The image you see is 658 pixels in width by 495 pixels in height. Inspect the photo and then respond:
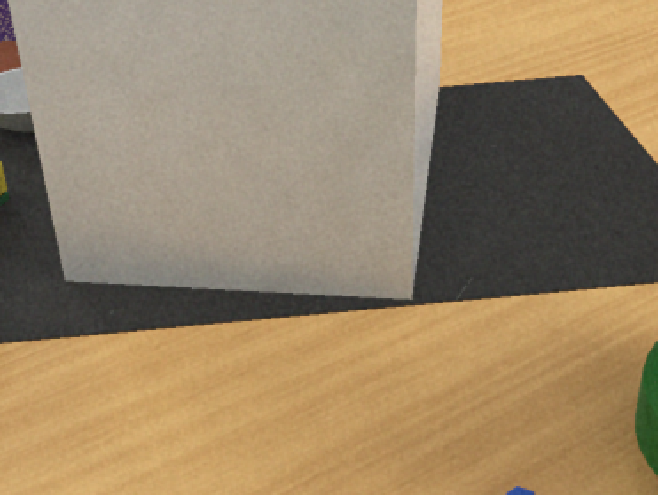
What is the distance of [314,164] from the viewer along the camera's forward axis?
0.535 metres

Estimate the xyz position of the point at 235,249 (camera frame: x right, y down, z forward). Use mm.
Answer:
(-52, 1, 570)

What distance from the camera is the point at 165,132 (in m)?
0.537

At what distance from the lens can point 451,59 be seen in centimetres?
86.6

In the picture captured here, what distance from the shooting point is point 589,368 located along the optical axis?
0.519m

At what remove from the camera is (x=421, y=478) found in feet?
1.498

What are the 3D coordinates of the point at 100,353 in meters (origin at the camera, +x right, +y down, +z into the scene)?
(-0.120, 0.056, 0.540)

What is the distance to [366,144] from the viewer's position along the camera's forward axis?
0.526 metres

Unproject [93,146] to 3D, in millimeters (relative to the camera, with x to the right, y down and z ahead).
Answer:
(-125, -54, 548)

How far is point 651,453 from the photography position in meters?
0.450

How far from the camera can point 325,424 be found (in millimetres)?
488

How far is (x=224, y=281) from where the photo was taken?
0.582m
